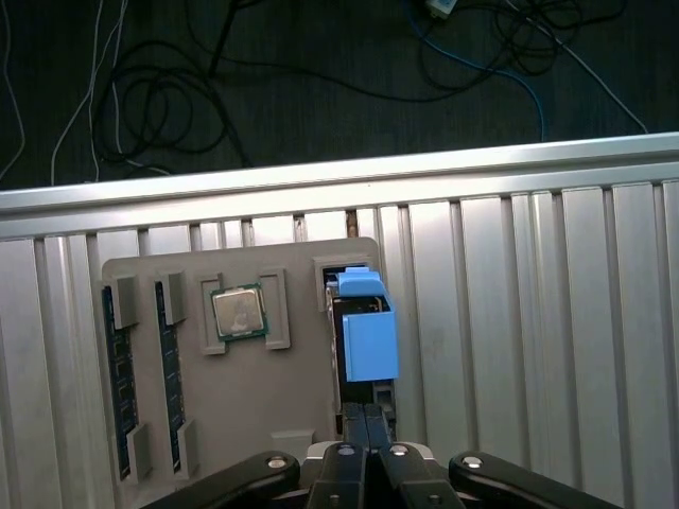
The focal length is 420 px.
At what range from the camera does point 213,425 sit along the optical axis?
12.38 inches

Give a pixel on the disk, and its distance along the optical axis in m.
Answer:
(369, 345), 0.161 m

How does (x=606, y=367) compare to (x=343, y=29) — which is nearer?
(x=606, y=367)

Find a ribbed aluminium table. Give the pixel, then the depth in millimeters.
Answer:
(530,317), 324 millimeters

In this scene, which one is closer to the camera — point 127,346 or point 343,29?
point 127,346

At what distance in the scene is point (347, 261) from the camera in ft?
0.993

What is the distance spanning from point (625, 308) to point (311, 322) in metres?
0.245

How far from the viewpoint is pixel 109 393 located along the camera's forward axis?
32.1 cm

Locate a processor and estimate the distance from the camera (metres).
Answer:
[241, 313], 0.300 metres

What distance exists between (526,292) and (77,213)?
352 mm

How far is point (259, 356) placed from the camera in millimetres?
313

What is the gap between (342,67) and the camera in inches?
45.56

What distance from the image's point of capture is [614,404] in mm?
326

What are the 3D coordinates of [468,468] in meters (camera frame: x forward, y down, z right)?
(0.105, 0.053, 0.033)

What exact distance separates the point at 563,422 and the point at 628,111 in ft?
3.953

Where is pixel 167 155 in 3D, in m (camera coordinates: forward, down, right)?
(1.151, -0.289, -0.476)

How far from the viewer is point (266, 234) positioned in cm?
31.9

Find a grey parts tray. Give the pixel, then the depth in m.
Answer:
(285, 392), 0.314 m

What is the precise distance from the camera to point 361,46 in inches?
45.55

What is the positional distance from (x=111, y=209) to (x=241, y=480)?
0.931 ft
